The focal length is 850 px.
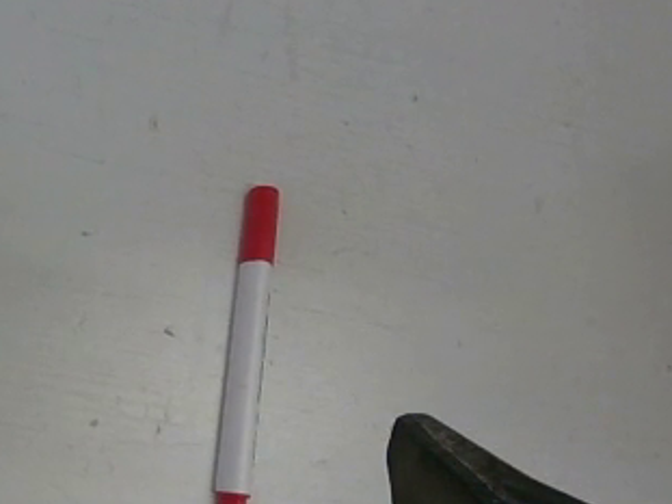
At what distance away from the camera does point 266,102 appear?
34.7 centimetres

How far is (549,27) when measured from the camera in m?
0.409

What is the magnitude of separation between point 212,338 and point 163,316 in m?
0.020

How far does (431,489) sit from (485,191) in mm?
259

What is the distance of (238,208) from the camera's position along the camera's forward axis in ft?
1.086

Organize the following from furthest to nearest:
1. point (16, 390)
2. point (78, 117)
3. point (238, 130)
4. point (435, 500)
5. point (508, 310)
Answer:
point (508, 310) → point (238, 130) → point (78, 117) → point (16, 390) → point (435, 500)

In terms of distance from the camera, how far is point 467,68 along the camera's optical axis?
1.270ft

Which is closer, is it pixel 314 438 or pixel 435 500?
pixel 435 500

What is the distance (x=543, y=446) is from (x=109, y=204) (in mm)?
198

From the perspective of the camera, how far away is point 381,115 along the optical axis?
1.199 ft

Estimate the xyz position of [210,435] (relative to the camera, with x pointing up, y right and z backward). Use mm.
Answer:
(-67, -46, -305)

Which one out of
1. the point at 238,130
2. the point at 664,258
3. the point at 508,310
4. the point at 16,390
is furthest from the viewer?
the point at 664,258

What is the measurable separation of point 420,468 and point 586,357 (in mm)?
257

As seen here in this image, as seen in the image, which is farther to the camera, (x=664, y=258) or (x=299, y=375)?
(x=664, y=258)

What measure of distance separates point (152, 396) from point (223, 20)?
0.155m

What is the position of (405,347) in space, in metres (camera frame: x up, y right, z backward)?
(-0.038, 0.027, -0.343)

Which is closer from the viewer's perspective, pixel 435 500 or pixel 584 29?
pixel 435 500

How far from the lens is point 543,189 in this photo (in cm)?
38.6

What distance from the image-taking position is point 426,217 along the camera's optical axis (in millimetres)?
361

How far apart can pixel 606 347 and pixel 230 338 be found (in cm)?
16.4

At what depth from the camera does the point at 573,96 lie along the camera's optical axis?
404mm

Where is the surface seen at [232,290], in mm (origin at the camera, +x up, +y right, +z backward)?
(-15, -40, -322)

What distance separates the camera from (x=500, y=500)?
0.102m
